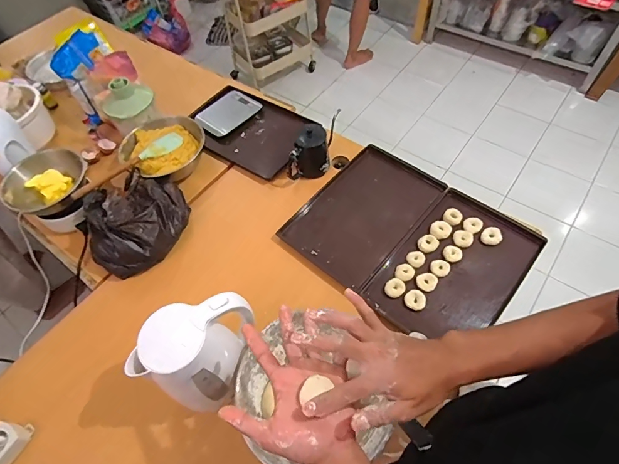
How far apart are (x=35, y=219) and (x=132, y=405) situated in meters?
0.534

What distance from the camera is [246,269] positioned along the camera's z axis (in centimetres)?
88.6

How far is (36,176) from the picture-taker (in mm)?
891

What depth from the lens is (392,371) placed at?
390mm

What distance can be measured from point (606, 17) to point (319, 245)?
2015 mm

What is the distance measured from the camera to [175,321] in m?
0.573

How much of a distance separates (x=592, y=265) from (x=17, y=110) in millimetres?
2107

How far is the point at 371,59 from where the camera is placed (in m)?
2.314

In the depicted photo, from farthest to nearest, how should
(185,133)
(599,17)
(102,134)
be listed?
(599,17), (102,134), (185,133)

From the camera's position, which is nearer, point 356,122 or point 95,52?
point 95,52

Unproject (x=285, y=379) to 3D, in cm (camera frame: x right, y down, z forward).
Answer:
(-2.7, 16.3, 41.9)

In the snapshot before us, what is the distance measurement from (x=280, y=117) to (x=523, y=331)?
869 millimetres

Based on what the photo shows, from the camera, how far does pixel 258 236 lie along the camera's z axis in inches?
35.48

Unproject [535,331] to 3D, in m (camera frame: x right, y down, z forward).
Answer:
(0.239, 0.105, 0.399)

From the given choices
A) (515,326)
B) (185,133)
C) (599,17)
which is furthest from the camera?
(599,17)

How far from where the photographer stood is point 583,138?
6.280 feet

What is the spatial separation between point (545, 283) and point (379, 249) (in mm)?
1032

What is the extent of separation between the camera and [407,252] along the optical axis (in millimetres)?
842

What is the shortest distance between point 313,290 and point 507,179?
142.2cm

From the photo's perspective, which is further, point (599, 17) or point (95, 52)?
point (599, 17)

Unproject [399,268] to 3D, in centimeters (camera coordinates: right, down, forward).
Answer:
(19.6, 7.8, 82.3)

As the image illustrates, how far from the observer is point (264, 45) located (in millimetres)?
2098

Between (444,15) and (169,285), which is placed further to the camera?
(444,15)
